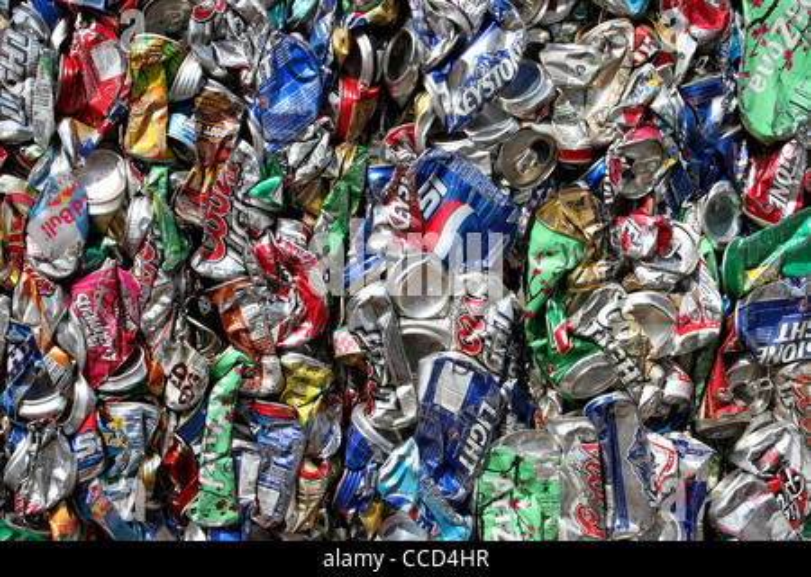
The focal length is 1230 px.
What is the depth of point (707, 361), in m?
1.08
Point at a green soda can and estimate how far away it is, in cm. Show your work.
Pixel: (519, 489)
Endpoints: (509, 540), (532, 430)
Size in the image = sqrt((532 - 509)^2 + (540 - 430)^2) = 112 px
True size: about 9.5 cm
Distance = focal length * true size / size in the image = 1230 * 9.5 / 112 = 104.3 cm
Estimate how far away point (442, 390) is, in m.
1.02
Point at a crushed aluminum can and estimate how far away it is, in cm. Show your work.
Pixel: (218, 448)
Endpoints: (211, 525), (227, 350)
Size in the image = sqrt((227 - 211)^2 + (525 - 350)^2) = 176 px
True size: about 14.5 cm
Distance = focal length * true size / size in the image = 1230 * 14.5 / 176 = 101.3 cm
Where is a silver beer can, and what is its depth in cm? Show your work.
Pixel: (624, 466)
Endpoints: (613, 393), (635, 536)
Size in the image = sqrt((635 - 613)^2 + (536 - 393)^2) = 145 px
True size: about 12.2 cm
Distance = focal length * true size / size in the image = 1230 * 12.2 / 145 = 103.5 cm
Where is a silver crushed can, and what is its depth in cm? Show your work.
Pixel: (382, 357)
Endpoints: (366, 285), (399, 428)
Size in the image = sqrt((399 - 366)^2 + (428 - 285)^2) = 147 px
True size: about 12.0 cm
Distance = focal length * true size / size in the image = 1230 * 12.0 / 147 = 100.4 cm
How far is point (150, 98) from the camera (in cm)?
100.7
